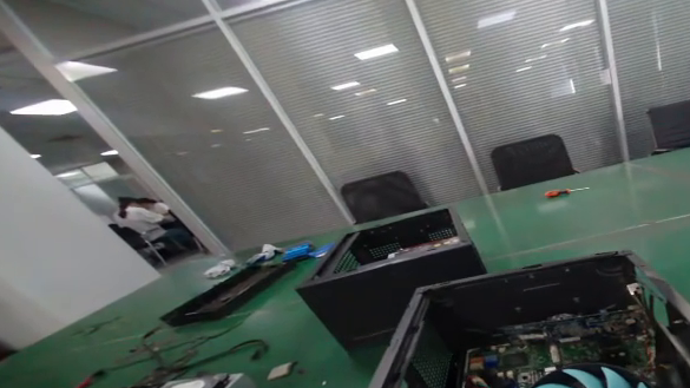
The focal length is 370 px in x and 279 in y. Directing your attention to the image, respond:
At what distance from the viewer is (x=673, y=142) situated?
5.562 ft

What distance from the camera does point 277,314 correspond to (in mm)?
947

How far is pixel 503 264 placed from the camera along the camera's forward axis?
0.78 m

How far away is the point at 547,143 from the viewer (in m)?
2.29

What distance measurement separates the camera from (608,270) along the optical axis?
1.162 feet

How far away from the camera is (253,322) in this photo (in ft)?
3.12

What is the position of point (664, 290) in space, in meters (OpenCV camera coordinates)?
(0.271, 0.104, 0.242)

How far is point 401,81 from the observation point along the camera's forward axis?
28.276 feet

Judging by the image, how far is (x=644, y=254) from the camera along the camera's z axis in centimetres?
54.7

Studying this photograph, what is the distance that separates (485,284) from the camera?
415 millimetres
